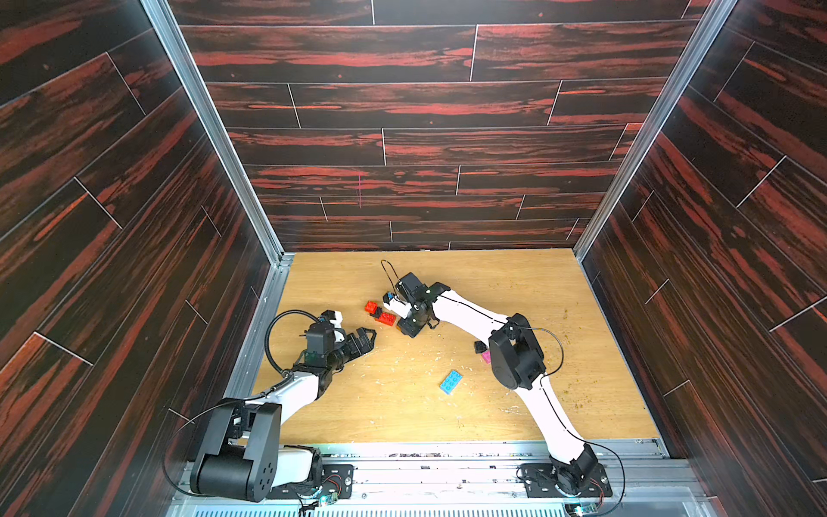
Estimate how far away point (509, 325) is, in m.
0.64
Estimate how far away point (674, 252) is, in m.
0.80
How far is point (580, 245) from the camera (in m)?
1.20
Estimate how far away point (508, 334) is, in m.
0.65
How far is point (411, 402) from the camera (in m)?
0.88
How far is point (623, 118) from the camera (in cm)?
85.9
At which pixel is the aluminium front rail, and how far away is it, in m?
(480, 479), 0.767 m
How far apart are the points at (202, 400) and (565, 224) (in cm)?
128.7
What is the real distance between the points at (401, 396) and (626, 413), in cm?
61.6
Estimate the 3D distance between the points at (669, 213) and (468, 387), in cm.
69.8
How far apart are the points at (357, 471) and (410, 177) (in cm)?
82.9
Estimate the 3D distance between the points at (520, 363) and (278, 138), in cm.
86.2
